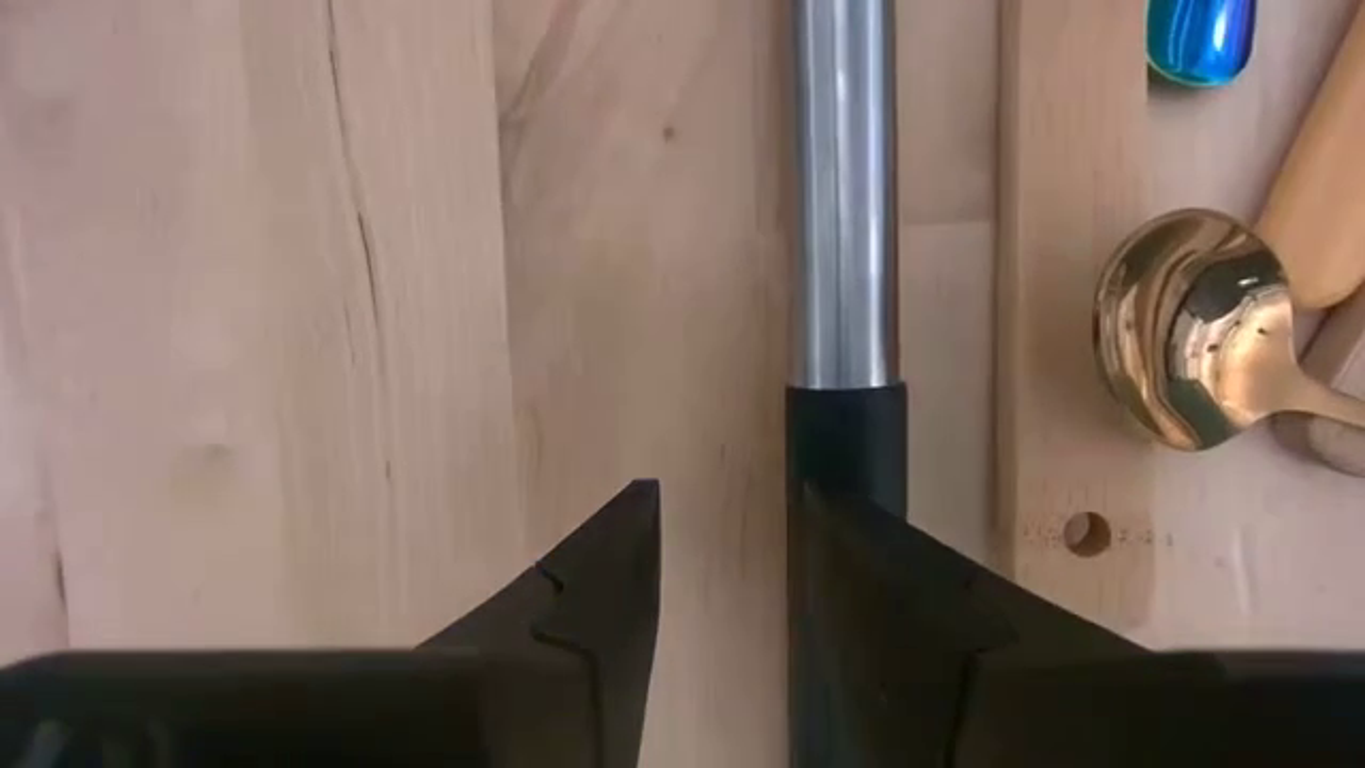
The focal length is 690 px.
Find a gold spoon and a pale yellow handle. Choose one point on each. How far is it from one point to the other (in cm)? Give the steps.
Gold spoon: at (1201, 372), depth ≈ 9.8 cm
Pale yellow handle: at (1310, 227), depth ≈ 11.1 cm
Offset across the image ≈ 3.7 cm
Depth offset = 11.1 - 9.8 = 1.3 cm
Straight-line distance = sqrt(offset across the image^2 + depth offset^2) = sqrt(3.7^2 + 1.3^2) = 3.9 cm
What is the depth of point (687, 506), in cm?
12.7
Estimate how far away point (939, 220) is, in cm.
12.0
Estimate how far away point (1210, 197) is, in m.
0.118
